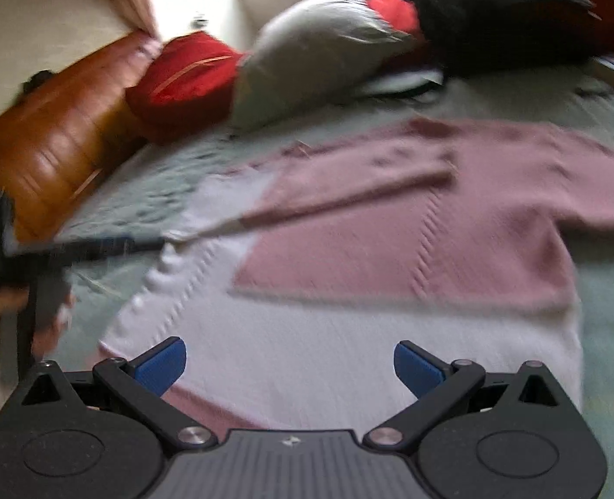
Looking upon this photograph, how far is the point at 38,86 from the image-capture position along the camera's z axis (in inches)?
33.84

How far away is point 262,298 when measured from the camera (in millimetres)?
269

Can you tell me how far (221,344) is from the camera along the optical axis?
249 millimetres

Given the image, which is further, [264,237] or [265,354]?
[264,237]

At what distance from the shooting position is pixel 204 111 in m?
0.878

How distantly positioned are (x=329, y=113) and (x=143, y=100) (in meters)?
0.785

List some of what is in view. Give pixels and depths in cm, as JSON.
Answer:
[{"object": "sweater", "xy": [389, 263], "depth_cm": 24.0}]

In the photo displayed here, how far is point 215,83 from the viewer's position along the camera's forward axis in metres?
0.870

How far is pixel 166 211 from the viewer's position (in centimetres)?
53.4

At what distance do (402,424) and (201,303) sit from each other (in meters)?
0.268

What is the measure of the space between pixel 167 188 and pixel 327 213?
1.491 feet

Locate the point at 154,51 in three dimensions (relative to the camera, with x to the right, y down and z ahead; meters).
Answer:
(-0.772, -1.048, 1.328)

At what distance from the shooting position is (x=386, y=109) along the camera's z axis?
47.9 cm

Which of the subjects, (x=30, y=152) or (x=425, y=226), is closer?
(x=425, y=226)

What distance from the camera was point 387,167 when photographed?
1.100ft

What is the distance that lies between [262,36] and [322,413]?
3.010 ft

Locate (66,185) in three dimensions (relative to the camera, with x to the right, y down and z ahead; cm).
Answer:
(-92.6, -26.5, 99.2)

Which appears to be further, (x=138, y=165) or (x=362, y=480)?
(x=138, y=165)
